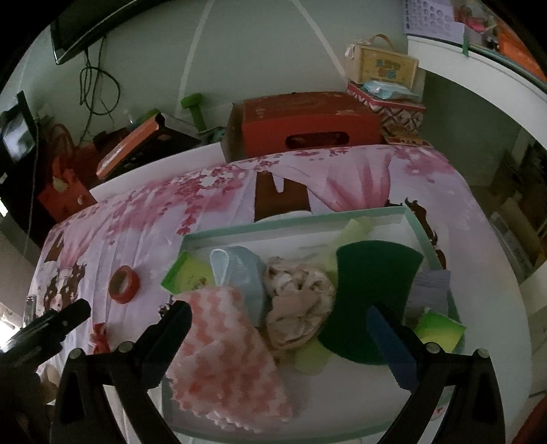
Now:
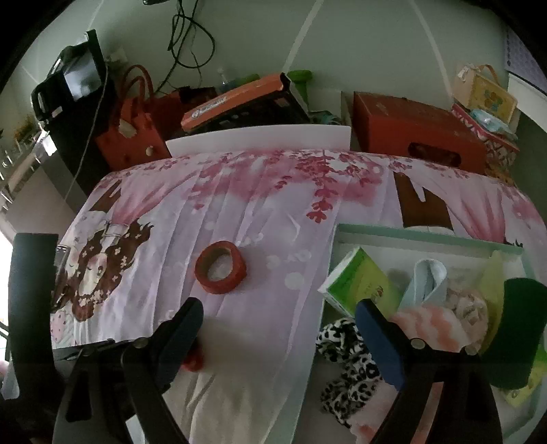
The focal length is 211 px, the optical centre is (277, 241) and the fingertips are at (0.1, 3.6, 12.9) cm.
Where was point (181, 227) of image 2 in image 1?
[102, 261]
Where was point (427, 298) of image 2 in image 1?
[223, 280]
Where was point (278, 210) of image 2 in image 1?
[159, 233]
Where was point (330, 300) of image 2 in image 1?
[170, 293]
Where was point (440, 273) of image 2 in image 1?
[225, 258]
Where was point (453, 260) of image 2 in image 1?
[300, 240]
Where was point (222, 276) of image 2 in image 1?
[123, 291]
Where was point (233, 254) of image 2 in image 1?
[128, 274]
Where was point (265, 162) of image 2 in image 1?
[156, 193]
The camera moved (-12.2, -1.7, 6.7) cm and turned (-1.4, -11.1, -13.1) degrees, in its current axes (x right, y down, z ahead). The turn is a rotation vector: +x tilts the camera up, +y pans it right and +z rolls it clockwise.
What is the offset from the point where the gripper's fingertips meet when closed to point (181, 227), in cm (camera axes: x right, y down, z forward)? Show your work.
Same point in image 1: (102, 261)
Lens distortion: too large to triangulate
Estimated depth ~ 26.9 cm
Right of the camera ~ -13.2 cm
Down from the camera ~ -1.9 cm
Offset = (right, down, depth) - fingertips = (-13.2, -1.9, 26.9) - (0.1, 3.6, 12.9) = (-13.3, -5.5, 14.0) cm
Between the fingers? no
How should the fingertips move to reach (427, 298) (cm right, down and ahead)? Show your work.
Same point in image 1: (223, 280)
Lens distortion: too large to triangulate
Estimated depth ~ 11.4 cm
Right of the camera ~ 10.4 cm
Down from the camera ~ 3.9 cm
Offset = (right, down, depth) - fingertips = (10.4, 3.9, 11.4) - (0.1, 3.6, 12.9) = (10.3, 0.3, -1.5) cm
Between the fingers? no
